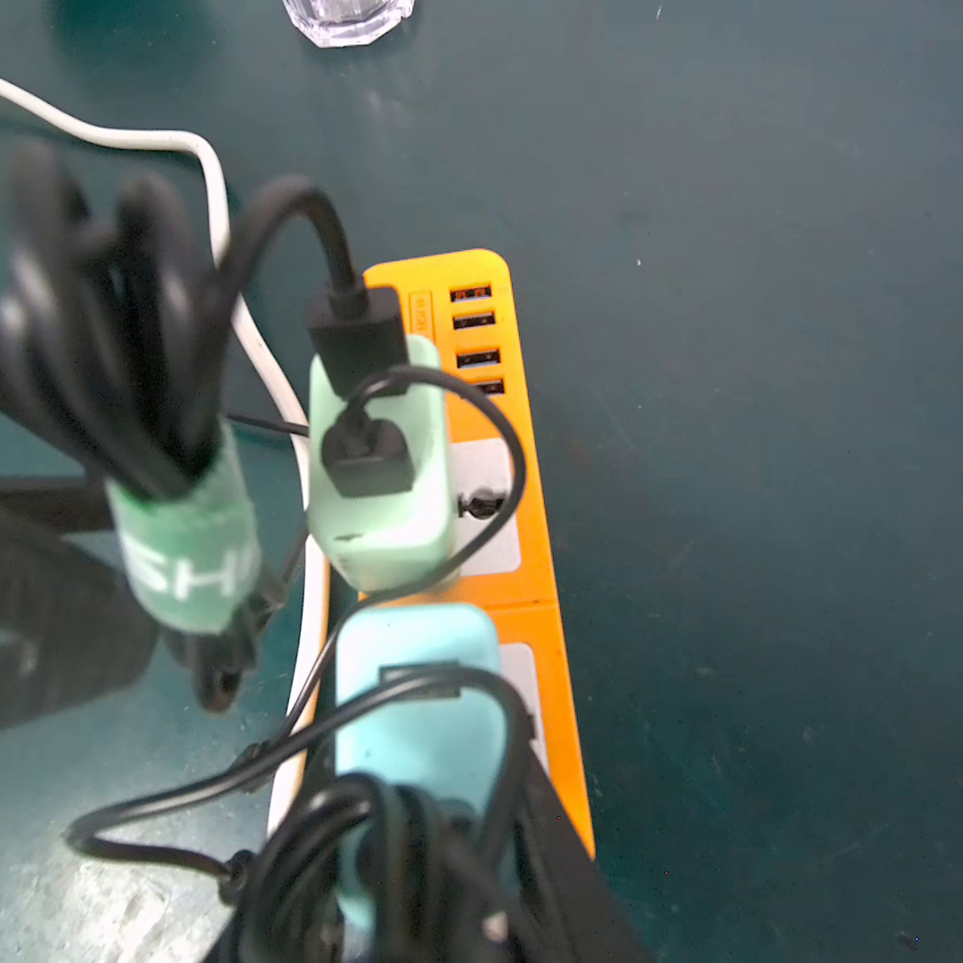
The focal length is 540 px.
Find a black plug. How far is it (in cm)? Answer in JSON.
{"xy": [364, 453], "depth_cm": 9.6}
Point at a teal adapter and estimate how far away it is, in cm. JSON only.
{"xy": [386, 536], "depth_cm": 10.1}
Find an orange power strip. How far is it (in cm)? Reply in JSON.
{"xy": [456, 289], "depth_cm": 15.6}
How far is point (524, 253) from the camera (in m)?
0.218
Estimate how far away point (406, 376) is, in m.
0.099
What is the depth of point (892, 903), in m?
0.131
